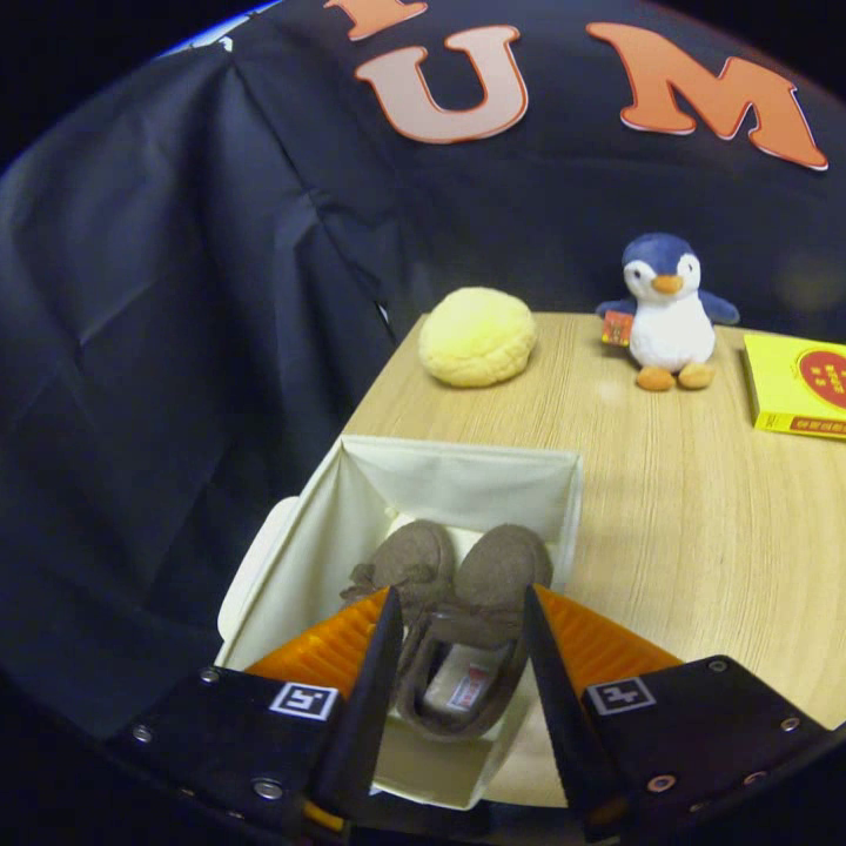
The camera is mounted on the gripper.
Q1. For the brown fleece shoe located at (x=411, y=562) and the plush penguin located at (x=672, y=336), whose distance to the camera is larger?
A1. The farther one is the plush penguin.

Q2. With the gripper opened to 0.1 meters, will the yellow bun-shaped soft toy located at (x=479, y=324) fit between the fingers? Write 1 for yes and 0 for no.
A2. 0

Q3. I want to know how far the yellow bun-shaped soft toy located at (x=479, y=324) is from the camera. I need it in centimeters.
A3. That's 47.9 centimeters.

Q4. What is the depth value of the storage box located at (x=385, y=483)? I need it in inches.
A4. Its depth is about 12.7 inches.

